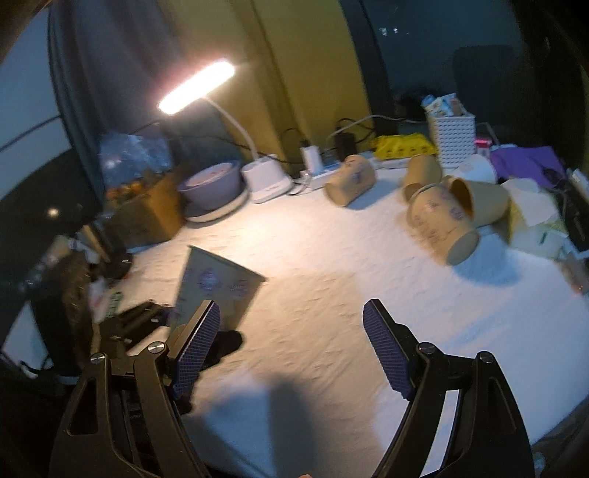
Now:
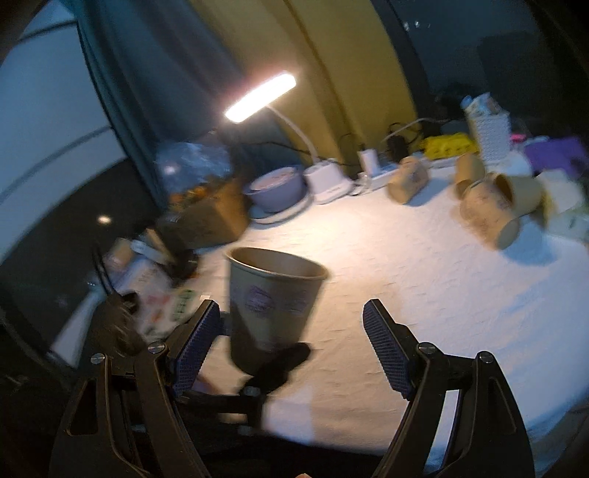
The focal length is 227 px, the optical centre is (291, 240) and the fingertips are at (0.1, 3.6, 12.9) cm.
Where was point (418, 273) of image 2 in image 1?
[348, 289]
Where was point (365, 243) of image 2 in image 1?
[293, 250]
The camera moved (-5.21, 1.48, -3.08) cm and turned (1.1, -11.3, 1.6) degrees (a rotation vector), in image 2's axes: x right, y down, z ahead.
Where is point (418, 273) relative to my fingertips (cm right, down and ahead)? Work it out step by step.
Match in image 1: (348, 289)
Lens distortion: too large to triangulate
Estimated depth ≈ 26.4 cm
Right of the camera ≈ 16.7 cm
Down from the camera ≈ 4.3 cm
From the fingertips = (right, down, depth) - fingertips = (16.7, 4.3, 26.4) - (0.1, 3.6, 12.9) = (16.6, 0.7, 13.5) cm
Is that point where the fingertips would close? no
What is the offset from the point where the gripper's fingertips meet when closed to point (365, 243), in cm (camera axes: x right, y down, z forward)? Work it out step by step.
Match in image 1: (293, 250)
Lens distortion: too large to triangulate
Estimated depth ≈ 36.4 cm
Right of the camera ≈ 12.2 cm
Down from the camera ≈ 0.4 cm
From the fingertips = (right, down, depth) - fingertips = (12.2, 0.4, 36.4) - (0.1, 3.6, 12.9) = (12.1, -3.2, 23.5) cm
Is that point where the fingertips would close? no
